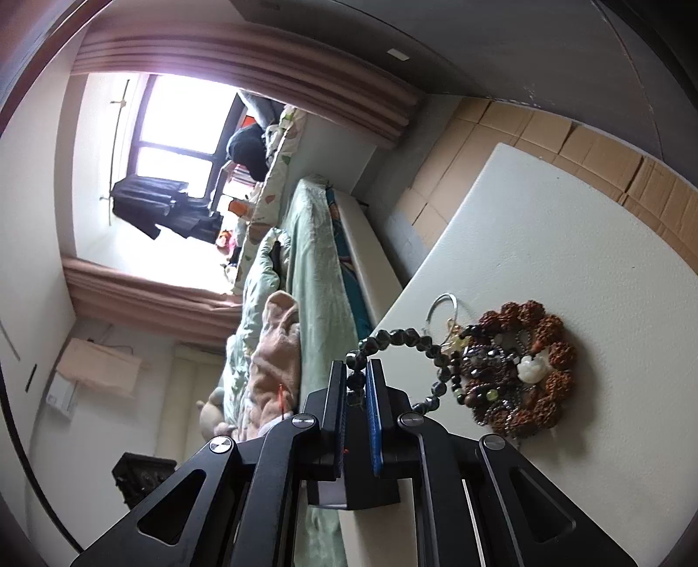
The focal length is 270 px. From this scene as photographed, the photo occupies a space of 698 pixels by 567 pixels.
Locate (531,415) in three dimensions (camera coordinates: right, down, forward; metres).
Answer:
(0.104, 0.067, 0.121)

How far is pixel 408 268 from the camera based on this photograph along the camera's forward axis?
1.073m

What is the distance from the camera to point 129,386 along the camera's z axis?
1626mm

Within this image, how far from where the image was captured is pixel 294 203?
4.407ft

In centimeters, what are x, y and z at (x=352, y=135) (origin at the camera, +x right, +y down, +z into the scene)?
(-0.3, -99.0, 140.2)

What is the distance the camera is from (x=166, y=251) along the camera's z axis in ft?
6.761

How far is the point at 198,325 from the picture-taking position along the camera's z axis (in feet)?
6.713

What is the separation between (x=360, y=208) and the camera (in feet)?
4.679

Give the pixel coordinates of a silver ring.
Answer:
(441,305)

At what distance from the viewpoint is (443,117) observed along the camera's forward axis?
1.036 meters

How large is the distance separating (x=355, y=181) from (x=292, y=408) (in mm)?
1485

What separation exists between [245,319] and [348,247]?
0.503m

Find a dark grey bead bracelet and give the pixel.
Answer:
(406,338)

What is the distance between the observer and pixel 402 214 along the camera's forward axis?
1.210m

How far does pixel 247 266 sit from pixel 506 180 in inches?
76.92

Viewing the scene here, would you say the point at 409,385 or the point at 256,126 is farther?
the point at 256,126

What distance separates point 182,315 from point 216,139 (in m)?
1.666

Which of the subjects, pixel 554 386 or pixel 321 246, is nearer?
pixel 554 386

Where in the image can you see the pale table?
(589, 244)
